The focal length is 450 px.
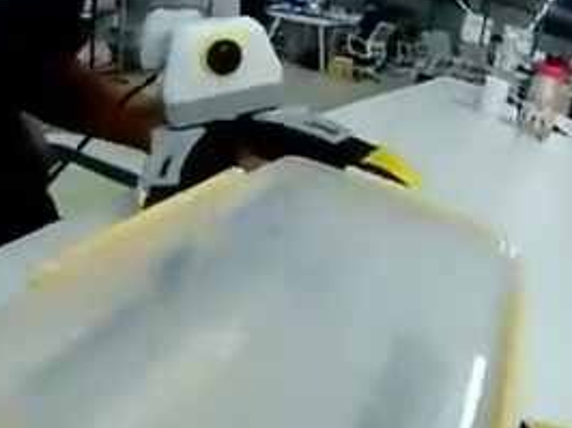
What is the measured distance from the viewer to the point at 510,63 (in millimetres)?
1186

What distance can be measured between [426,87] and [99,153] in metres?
0.932

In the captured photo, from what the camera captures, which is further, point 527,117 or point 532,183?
point 527,117

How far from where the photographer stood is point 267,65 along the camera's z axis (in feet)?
0.898

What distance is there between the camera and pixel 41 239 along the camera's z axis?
272 millimetres

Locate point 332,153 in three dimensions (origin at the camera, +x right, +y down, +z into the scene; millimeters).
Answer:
(27, -35, 263)

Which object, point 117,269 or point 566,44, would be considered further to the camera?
point 566,44

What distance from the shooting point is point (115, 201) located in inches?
13.24

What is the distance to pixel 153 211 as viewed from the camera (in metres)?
0.170

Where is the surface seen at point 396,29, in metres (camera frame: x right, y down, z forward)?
(1.454, -2.361, 5.388)

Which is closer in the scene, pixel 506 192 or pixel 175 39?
pixel 175 39

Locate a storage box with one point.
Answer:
[248, 396]

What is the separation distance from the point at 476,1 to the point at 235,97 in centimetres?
641.7

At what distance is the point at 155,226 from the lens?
0.169 meters

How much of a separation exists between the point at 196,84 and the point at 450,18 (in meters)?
6.339

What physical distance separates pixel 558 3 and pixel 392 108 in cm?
613.5

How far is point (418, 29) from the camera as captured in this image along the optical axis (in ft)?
18.546

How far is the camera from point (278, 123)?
0.917 ft
